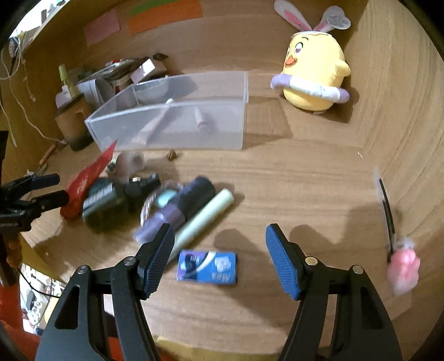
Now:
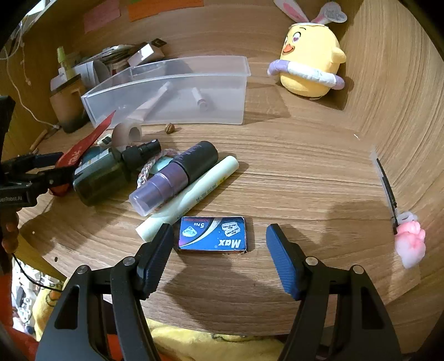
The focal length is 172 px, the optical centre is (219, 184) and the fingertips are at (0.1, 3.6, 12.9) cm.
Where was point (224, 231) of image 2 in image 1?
[216, 266]
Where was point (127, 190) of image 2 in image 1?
[131, 220]
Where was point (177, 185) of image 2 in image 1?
[175, 223]
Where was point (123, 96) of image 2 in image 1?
[125, 118]
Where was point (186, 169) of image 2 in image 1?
[182, 209]
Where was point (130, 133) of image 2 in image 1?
[133, 162]
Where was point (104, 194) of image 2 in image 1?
[111, 224]
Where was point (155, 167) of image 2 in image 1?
[157, 200]
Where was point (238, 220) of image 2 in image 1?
[230, 256]
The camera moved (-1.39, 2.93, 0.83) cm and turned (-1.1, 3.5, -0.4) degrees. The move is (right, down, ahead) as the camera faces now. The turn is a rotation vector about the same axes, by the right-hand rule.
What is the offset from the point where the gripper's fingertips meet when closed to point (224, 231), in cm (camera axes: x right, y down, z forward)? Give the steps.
Match in image 1: (216, 266)
Lens distortion: too large to triangulate
Depth ≈ 12.0 cm
Right of the camera = (x − centre x) × depth ÷ focal length = (224 − 219) × 12.0 ÷ 172 = 0.3 cm
Down from the camera = (y − centre y) × depth ÷ focal length = (231 − 184) × 12.0 ÷ 172 = 3.3 cm
Offset = (right, down, depth) − fingertips = (0.3, 3.3, 12.0) − (0.1, 3.6, 12.9) = (0.2, -0.3, -0.9) cm
Between the fingers? yes
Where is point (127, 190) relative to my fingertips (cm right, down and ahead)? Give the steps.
Match in image 1: (131, 220)
Lens distortion: too large to triangulate
Depth ≈ 15.8 cm
Right of the camera ≈ -9.4 cm
Down from the camera ≈ 0.6 cm
Offset = (right, down, depth) − fingertips = (-9.4, 0.6, 15.8) − (0.1, 3.6, 12.9) = (-9.5, -3.0, 2.9) cm
Between the fingers? no
